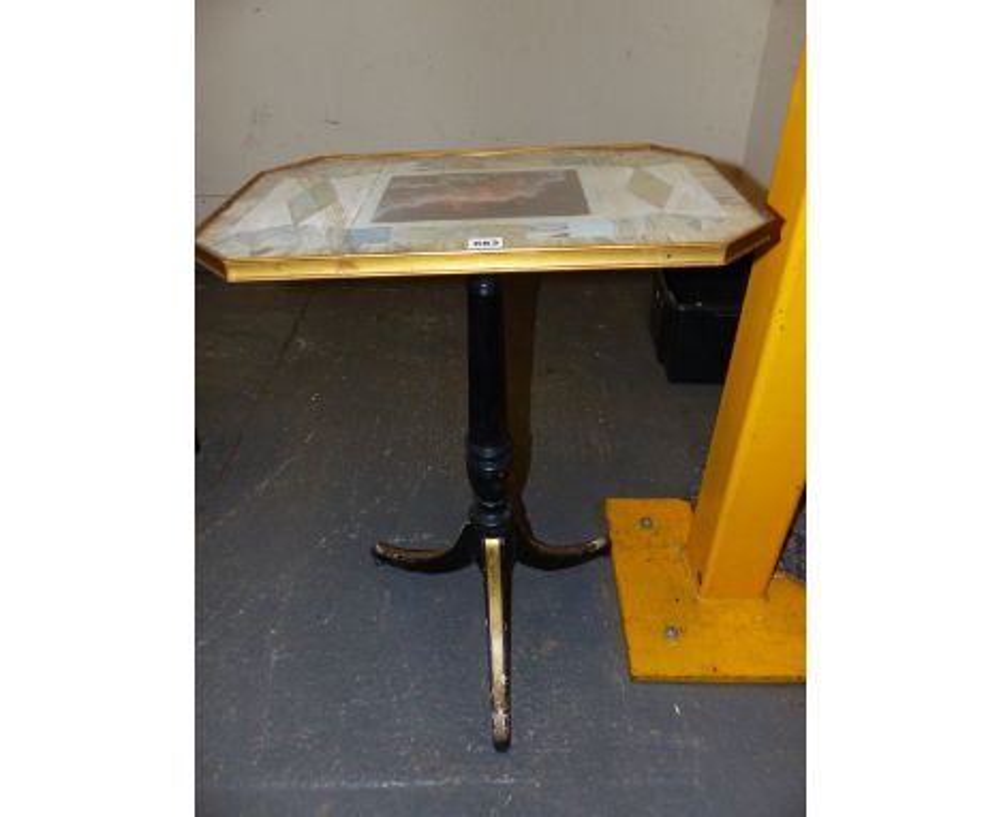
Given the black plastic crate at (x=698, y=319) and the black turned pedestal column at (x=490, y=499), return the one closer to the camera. black turned pedestal column
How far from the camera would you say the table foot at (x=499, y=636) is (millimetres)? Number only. 1199
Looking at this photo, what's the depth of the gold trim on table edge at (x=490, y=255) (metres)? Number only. 0.887
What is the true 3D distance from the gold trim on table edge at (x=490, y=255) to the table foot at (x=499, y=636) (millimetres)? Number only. 543
